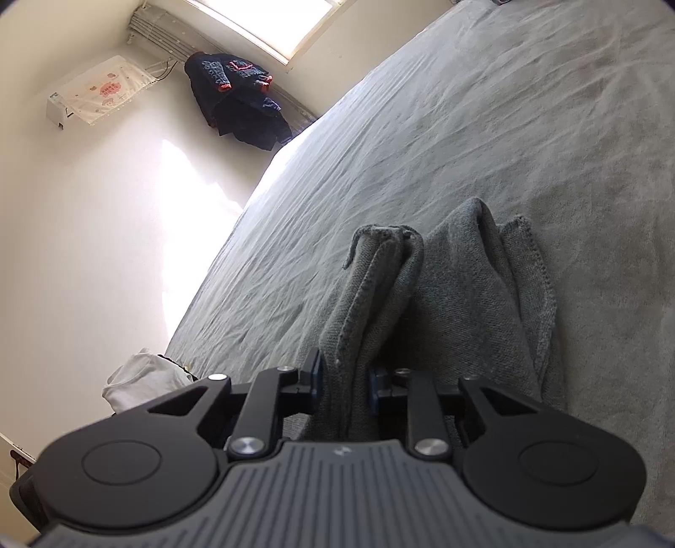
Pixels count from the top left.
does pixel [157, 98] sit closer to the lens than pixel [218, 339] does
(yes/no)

No

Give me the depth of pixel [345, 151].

It's roughly 0.64 m from the lens.

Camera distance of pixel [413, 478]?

Depth: 0.05 m.

